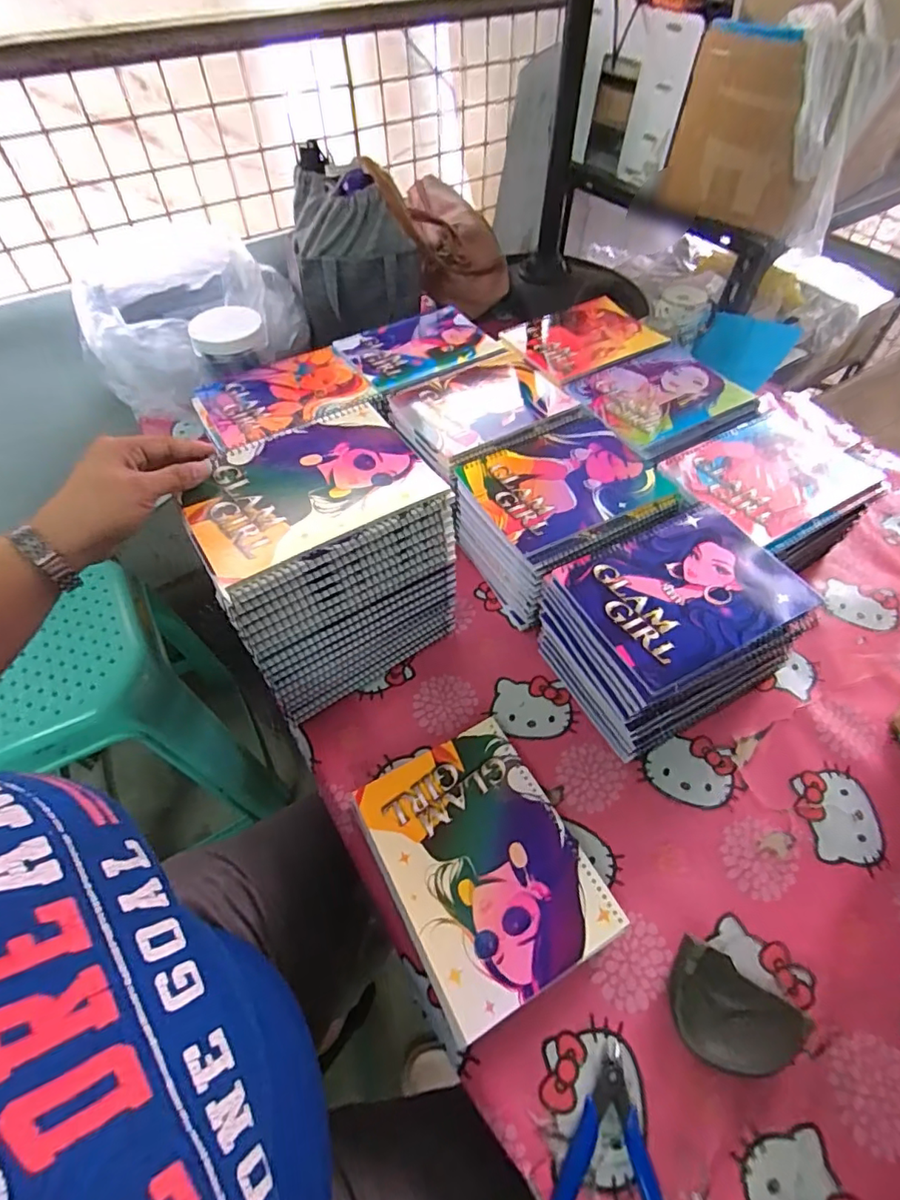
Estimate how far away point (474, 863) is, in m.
0.441
